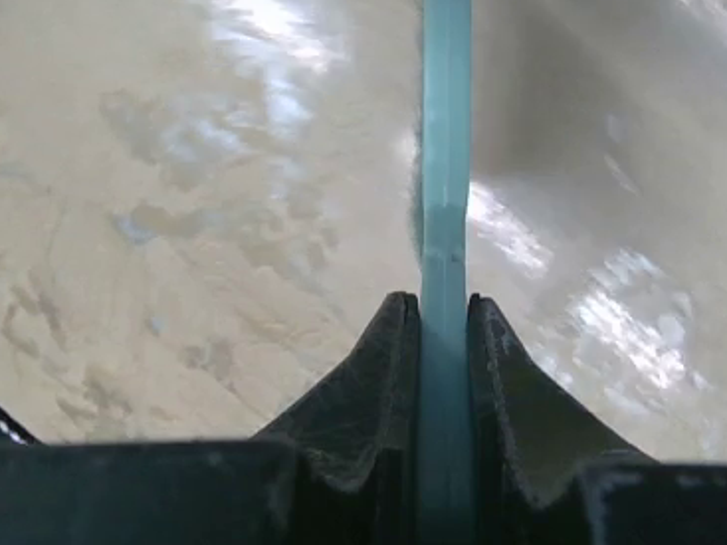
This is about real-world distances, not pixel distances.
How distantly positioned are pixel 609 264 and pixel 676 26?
98 millimetres

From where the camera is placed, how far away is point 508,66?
0.988 ft

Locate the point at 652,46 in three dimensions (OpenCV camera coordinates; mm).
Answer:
(110, -86, 281)

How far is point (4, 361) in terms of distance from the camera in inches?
17.14

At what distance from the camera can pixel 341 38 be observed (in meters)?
0.319

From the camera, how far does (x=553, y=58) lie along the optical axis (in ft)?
0.967

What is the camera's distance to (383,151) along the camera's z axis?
330 mm

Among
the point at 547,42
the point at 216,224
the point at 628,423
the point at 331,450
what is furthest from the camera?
the point at 216,224

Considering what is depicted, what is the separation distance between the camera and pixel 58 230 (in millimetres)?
397

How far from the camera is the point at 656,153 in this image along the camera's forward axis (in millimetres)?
294

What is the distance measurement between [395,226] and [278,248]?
5.7cm

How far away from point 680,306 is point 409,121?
0.136m

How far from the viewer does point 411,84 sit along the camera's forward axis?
1.040ft

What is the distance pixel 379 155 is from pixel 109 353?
180mm

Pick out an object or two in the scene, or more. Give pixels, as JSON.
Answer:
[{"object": "brush", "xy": [442, 88]}]

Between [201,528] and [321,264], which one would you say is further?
[321,264]

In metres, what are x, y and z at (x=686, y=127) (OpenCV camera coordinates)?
(0.125, -0.056, 0.287)

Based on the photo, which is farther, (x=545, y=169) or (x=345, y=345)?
(x=345, y=345)
